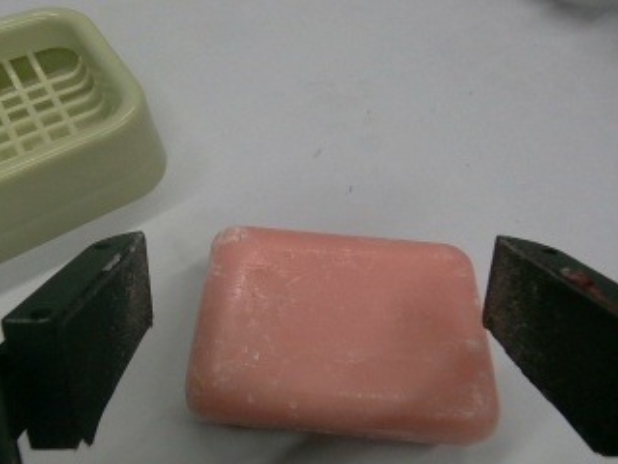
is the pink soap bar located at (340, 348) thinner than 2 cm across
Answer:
No
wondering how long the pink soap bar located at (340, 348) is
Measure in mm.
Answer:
About 73 mm
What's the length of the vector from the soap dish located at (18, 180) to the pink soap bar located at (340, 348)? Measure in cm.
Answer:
About 10.6 cm
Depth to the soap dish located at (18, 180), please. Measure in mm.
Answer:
About 126 mm
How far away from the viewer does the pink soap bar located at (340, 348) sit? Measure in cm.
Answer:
About 10.2 cm
